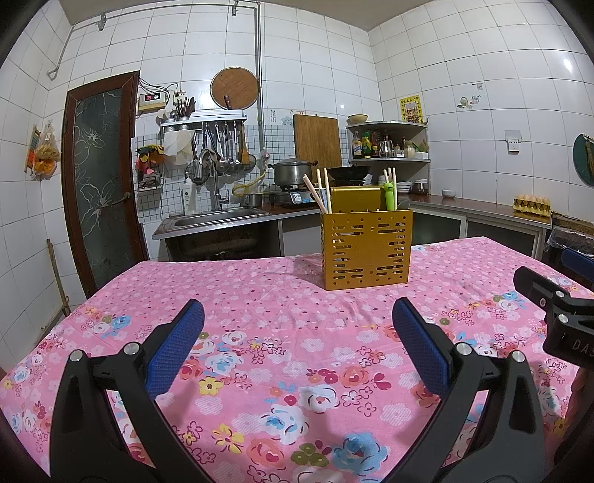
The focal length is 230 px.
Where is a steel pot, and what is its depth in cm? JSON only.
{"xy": [289, 171], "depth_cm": 134.3}
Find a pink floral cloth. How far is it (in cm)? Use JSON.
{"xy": [297, 383], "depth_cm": 18.9}
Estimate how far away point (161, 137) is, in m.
1.229
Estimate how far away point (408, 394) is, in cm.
15.3
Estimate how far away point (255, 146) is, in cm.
154.6
